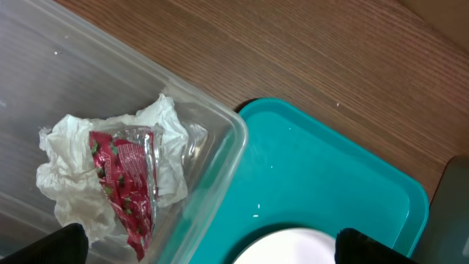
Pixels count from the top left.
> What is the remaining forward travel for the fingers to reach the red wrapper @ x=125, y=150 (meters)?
0.140 meters
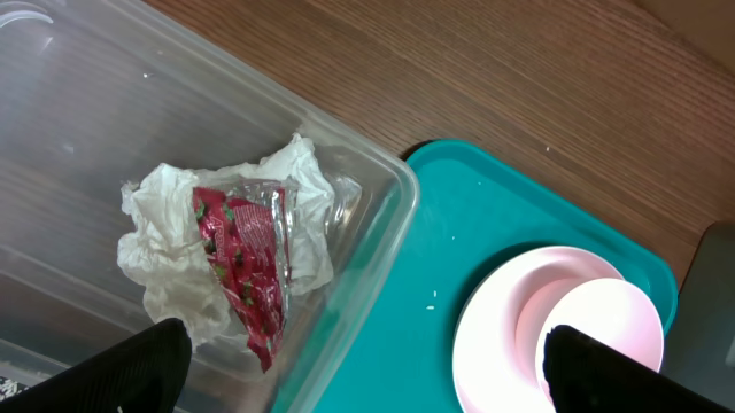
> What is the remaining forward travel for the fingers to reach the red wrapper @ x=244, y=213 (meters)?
0.140 meters
